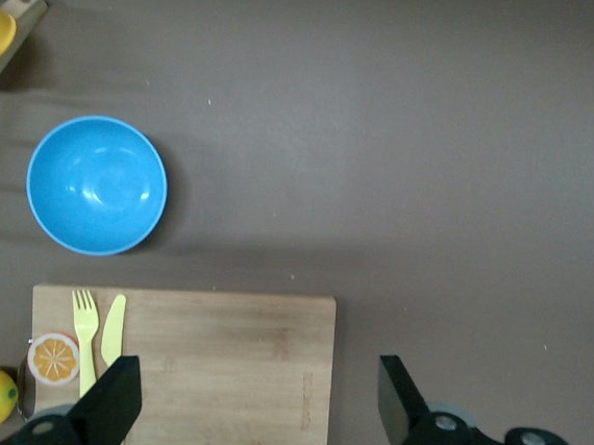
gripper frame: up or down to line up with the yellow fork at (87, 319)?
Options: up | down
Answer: down
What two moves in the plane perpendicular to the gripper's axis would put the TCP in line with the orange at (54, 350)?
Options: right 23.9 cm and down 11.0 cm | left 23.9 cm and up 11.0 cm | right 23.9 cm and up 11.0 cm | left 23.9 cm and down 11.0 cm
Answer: left 23.9 cm and down 11.0 cm
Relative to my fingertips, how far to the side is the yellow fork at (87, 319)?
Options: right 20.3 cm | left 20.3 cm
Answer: left 20.3 cm
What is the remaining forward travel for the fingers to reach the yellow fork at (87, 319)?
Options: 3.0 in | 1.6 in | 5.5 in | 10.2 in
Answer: 10.2 in
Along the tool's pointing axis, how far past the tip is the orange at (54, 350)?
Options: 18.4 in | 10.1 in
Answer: 10.1 in
